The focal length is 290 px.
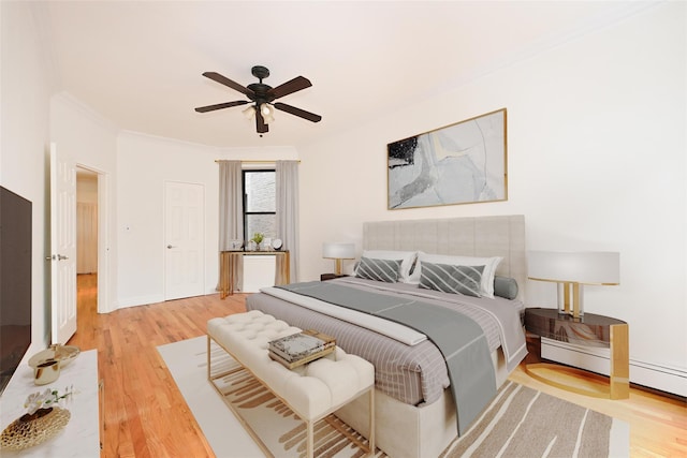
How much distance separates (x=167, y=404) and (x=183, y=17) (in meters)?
2.80

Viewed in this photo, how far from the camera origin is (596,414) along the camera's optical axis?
1886 millimetres

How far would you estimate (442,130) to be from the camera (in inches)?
131

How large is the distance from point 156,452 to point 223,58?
2985 mm

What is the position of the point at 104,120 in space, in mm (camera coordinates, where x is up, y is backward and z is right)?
(1528, -4094, -3366)

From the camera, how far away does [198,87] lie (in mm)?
3215

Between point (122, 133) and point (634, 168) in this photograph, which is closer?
point (634, 168)

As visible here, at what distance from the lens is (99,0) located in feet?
6.61

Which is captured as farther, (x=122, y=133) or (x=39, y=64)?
(x=122, y=133)

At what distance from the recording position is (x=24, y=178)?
2.09 metres

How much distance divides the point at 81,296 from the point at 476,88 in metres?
7.03

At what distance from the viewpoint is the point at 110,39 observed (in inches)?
94.5

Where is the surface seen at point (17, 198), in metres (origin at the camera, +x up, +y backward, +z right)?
(0.14, -1.39, -1.56)

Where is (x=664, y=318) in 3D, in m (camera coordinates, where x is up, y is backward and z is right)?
(-0.64, -2.09, 2.32)

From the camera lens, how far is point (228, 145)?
5.36 metres

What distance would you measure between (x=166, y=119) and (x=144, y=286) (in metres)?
2.70

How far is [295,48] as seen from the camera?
2.54 m

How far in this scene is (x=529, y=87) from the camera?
2693 millimetres

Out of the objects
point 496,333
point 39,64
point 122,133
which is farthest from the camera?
point 122,133

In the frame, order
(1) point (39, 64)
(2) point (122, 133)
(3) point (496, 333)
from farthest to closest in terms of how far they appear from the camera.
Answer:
(2) point (122, 133) → (1) point (39, 64) → (3) point (496, 333)

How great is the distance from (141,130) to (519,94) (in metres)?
5.17

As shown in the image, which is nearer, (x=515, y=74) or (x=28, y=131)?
(x=28, y=131)

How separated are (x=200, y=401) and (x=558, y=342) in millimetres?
2985
